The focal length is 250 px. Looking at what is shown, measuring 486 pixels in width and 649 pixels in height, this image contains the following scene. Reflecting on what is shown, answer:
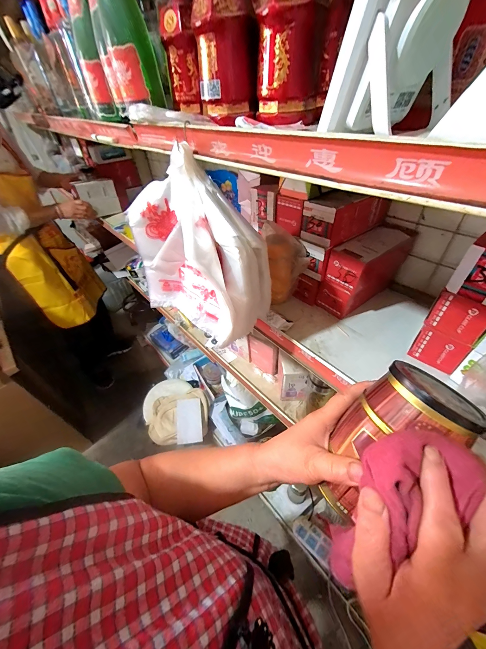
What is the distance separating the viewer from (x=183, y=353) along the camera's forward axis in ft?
5.13

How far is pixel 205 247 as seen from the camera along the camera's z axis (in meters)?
0.33

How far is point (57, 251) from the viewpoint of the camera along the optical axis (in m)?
1.14

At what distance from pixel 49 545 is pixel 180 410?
1.10 meters

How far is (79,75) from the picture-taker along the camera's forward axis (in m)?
0.54

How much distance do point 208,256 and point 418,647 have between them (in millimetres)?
373

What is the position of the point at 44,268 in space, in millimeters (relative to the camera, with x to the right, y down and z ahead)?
(-897, -252, 1121)

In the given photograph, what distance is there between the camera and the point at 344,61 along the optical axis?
0.607ft

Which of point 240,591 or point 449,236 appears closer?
point 240,591

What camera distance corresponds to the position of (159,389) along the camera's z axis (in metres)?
1.30

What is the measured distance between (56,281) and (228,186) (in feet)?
3.10

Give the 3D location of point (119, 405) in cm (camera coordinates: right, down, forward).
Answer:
(-77.3, 50.8, 155.9)

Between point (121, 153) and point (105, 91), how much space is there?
71.7 centimetres

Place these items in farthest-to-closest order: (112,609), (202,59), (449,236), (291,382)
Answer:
(291,382) → (449,236) → (202,59) → (112,609)

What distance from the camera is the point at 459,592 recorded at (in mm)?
141

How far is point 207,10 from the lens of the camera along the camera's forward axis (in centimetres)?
29.1

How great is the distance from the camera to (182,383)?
4.293ft

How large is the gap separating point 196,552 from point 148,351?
1782 millimetres

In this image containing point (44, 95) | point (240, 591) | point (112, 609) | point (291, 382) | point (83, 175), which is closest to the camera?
point (112, 609)

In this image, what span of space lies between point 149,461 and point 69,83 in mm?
936

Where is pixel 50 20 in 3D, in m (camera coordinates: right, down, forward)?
(-0.411, -0.648, 0.531)

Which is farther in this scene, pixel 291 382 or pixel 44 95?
pixel 44 95

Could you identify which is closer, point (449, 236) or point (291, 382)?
point (449, 236)
